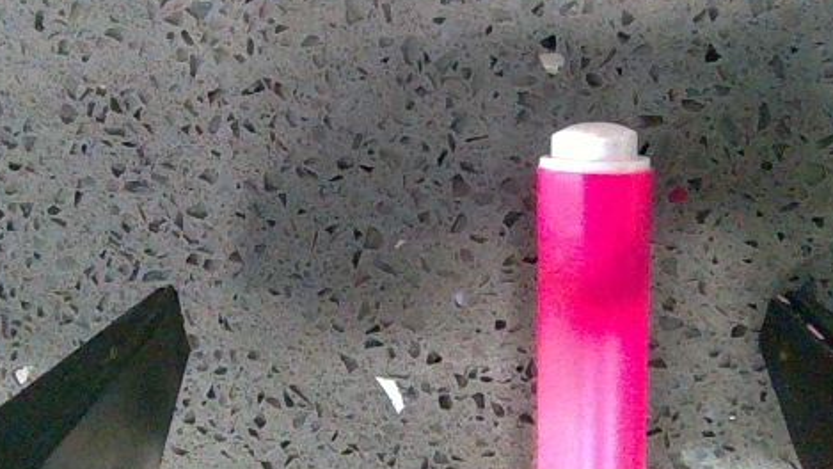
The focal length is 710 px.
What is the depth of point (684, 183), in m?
0.100
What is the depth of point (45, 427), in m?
0.070
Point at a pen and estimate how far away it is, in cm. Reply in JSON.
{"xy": [595, 343], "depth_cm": 9.2}
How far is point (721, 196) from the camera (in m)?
0.099
